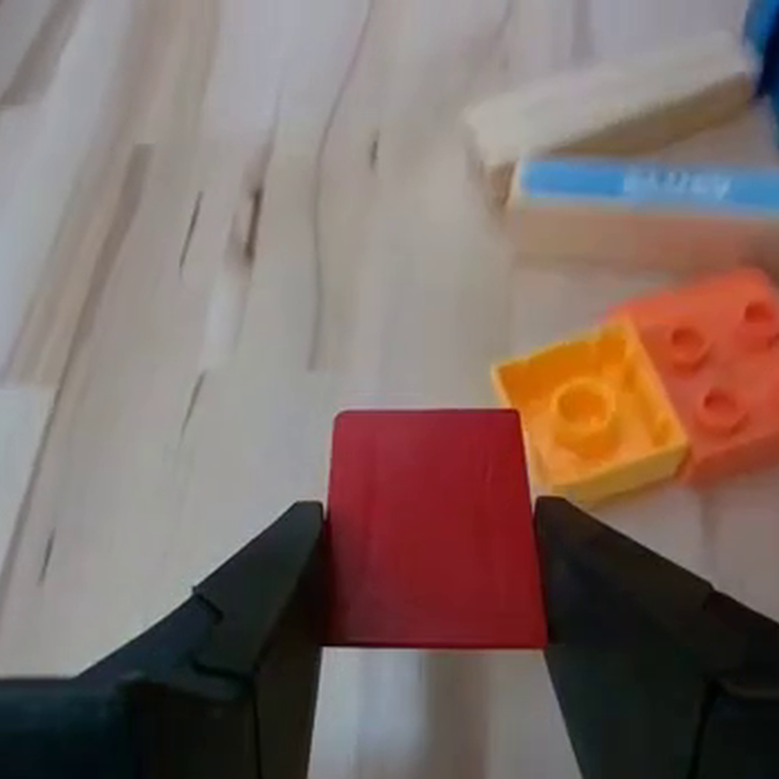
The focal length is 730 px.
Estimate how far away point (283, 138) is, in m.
0.24
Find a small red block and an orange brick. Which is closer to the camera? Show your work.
Small red block: pixel (432, 524), depth ≈ 10.1 cm
Orange brick: pixel (757, 400), depth ≈ 14.9 cm
Depths: 10.1 < 14.9
Answer: small red block
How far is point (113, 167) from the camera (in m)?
0.25
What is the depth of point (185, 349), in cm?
21.1
